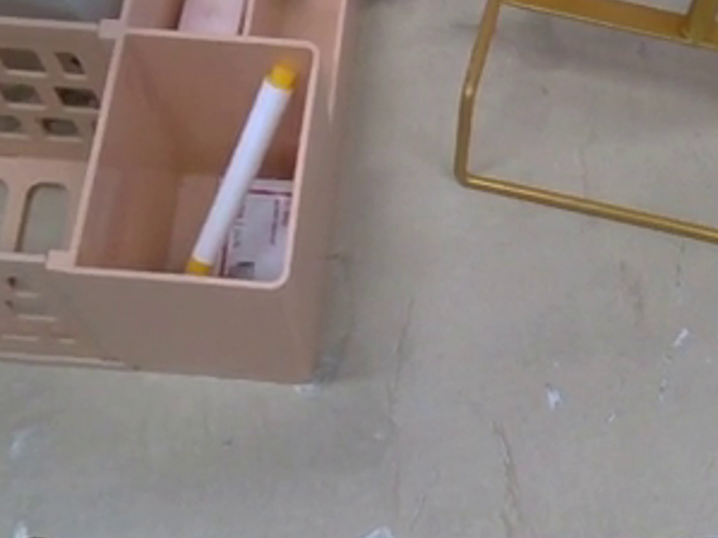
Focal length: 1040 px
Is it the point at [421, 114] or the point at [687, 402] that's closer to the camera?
The point at [687, 402] is the nearer one.
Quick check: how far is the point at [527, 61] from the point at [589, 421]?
Close to 15.4 cm.
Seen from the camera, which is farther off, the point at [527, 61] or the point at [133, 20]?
The point at [527, 61], by depth.
